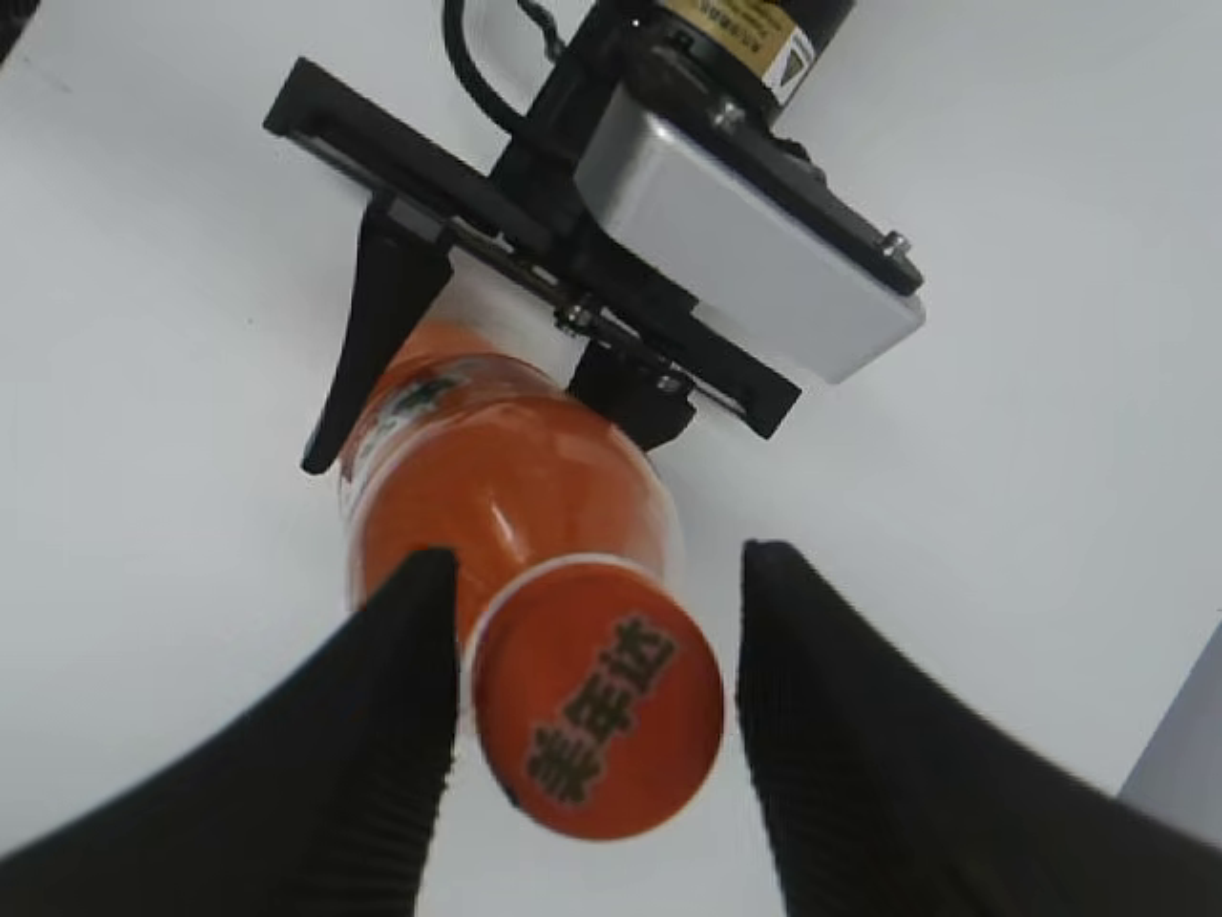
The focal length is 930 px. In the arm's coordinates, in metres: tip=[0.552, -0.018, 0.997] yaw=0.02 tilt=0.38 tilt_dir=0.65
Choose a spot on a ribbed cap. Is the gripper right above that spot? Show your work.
Ribbed cap: pixel (596, 721)
Where the gripper would land: (606, 622)
Offset right in the image ≈ -0.006 m
Offset up in the image ≈ -0.004 m
Image right, in the arm's axes = (cos(yaw), sin(yaw)) = (cos(0.02), sin(0.02)) = (1.000, 0.020)
Image up, in the arm's axes = (-sin(yaw), cos(yaw)) = (-0.020, 1.000)
Move = offset right × image right + offset up × image up = -0.006 × (1.000, 0.020) + (-0.004) × (-0.020, 1.000) = (-0.006, -0.004) m
Goal = tip + move = (0.552, -0.018) + (-0.006, -0.004) = (0.546, -0.022) m
Length of the move = √((-0.006)² + (-0.004)²) = 0.007 m
Lined up (within 0.02 m)? 0.007 < 0.02, so yes
